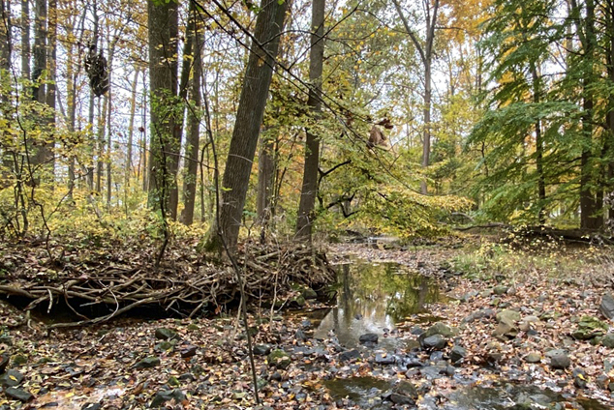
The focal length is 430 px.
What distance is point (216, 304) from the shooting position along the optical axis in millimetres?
7566

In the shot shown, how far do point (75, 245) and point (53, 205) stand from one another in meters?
2.02

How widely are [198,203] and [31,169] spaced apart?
47.8 feet

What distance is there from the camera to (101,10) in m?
14.4

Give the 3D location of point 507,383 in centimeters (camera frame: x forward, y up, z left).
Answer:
(477, -223, -250)

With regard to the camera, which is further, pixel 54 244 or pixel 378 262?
pixel 378 262

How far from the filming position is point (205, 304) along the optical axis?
772cm

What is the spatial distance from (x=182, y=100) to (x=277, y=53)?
74.7 inches

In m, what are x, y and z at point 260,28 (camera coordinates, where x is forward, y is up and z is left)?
(7.78, 2.80, 0.59)

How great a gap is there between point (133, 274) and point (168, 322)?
967mm

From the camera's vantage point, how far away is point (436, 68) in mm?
25944

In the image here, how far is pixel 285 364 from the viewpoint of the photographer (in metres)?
5.82

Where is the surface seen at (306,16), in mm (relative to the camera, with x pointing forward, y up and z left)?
(15305, 6009, -267)

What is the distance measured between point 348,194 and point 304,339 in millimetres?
5113

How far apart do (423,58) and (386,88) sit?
10.6 ft

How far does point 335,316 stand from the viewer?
342 inches

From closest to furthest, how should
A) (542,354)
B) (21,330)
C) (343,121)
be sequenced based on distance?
1. (343,121)
2. (542,354)
3. (21,330)

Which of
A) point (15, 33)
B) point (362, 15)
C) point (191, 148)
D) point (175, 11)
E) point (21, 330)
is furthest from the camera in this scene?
point (362, 15)

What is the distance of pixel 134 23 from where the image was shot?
14.1 metres

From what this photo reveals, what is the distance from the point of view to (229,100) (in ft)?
36.1

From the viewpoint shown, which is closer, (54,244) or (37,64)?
(54,244)

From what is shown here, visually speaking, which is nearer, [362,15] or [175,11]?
[175,11]

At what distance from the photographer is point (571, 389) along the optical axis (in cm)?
433
